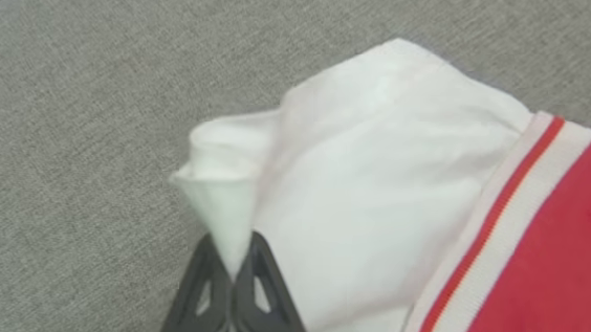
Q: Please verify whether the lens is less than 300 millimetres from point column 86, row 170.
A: Yes.
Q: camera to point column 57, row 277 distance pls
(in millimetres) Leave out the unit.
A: 163
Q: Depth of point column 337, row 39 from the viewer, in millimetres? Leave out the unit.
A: 203
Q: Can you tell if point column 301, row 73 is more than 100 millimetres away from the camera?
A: Yes.
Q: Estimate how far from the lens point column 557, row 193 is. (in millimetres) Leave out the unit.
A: 177
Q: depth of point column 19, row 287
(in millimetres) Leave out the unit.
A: 161
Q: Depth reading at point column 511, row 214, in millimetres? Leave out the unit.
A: 172
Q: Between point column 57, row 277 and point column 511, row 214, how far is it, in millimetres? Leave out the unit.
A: 151
